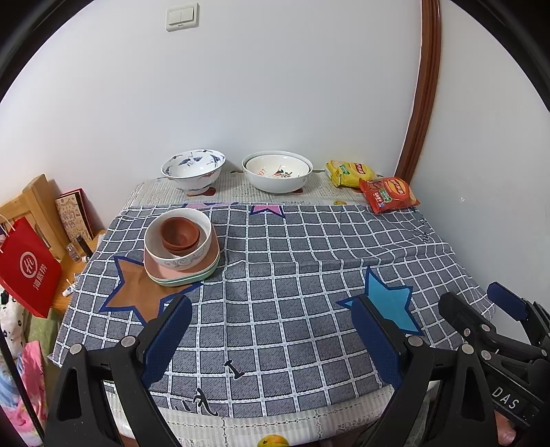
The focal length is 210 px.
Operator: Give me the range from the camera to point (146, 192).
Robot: 21.4 in
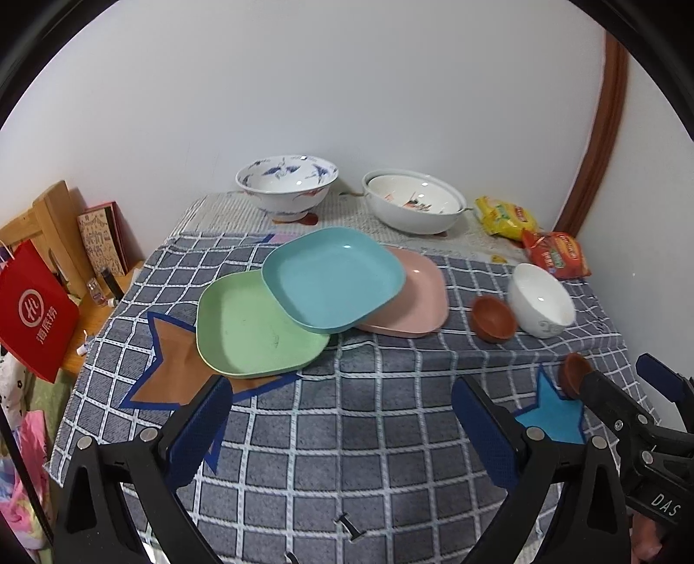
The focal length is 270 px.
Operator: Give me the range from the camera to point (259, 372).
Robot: 9.4 in
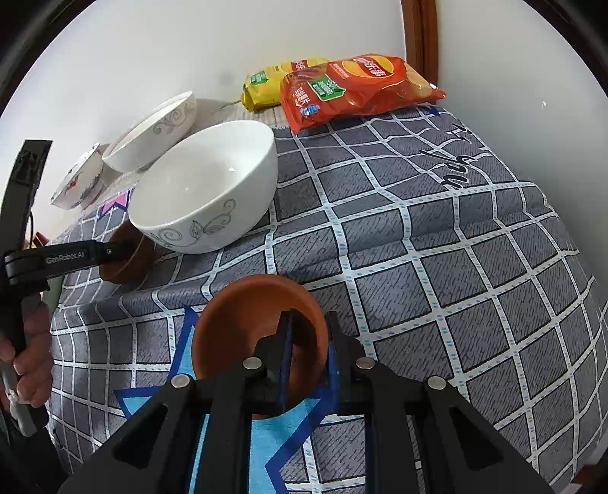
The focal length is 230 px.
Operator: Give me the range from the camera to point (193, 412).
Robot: 2.2 in
